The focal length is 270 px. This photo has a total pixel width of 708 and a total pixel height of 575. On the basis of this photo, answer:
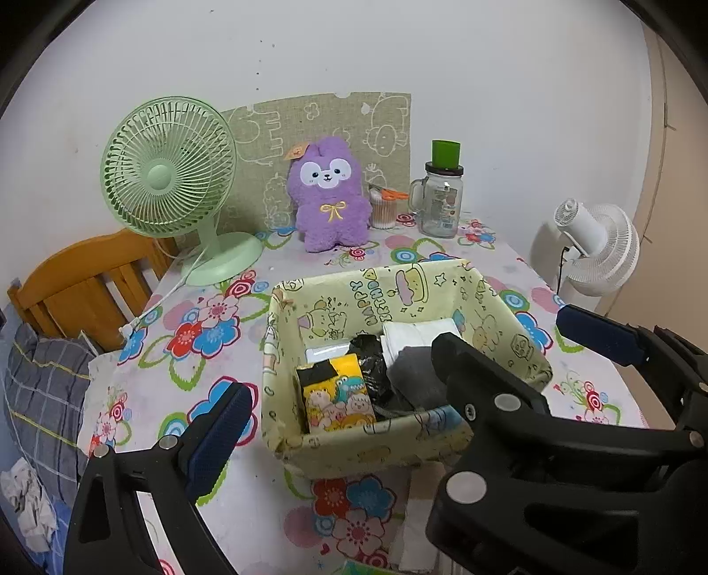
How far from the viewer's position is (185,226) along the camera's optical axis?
34.2 centimetres

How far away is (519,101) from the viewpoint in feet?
1.412

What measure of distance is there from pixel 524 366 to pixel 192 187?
423mm

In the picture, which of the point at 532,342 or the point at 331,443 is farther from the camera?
the point at 532,342

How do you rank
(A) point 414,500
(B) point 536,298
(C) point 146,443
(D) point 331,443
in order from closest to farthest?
1. (D) point 331,443
2. (A) point 414,500
3. (C) point 146,443
4. (B) point 536,298

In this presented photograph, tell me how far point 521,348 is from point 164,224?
45.2 centimetres

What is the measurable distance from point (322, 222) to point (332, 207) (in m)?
0.031

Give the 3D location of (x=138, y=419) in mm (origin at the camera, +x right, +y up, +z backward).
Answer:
(-263, -133, -228)

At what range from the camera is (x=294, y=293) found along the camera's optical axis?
0.809 ft

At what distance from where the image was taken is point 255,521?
16.6 cm

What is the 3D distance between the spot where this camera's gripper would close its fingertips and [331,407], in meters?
0.077

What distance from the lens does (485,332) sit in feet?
0.757

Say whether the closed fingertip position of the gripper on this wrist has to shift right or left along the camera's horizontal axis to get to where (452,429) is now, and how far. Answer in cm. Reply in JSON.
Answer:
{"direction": "right", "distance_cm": 5.9}

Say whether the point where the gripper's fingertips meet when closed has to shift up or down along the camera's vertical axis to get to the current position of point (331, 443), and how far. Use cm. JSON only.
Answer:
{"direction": "down", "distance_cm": 3.6}

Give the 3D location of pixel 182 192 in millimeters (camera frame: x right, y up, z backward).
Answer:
(-236, 157, -288)

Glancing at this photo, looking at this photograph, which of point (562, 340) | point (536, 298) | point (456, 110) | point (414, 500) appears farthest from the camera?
point (456, 110)

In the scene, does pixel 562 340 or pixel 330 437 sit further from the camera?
pixel 562 340

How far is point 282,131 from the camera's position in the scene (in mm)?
441

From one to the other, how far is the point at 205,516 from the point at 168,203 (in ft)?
1.227

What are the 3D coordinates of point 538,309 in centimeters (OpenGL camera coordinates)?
(27.0, -0.1, -34.0)

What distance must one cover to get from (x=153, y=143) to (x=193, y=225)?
150mm

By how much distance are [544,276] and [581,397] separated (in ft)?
2.517

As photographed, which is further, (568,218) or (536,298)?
(568,218)

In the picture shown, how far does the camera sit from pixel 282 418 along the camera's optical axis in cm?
15.5

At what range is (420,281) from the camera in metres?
0.263

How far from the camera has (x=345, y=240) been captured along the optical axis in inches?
18.64

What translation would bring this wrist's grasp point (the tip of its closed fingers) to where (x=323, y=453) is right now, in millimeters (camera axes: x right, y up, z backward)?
(-18, -43, 0)
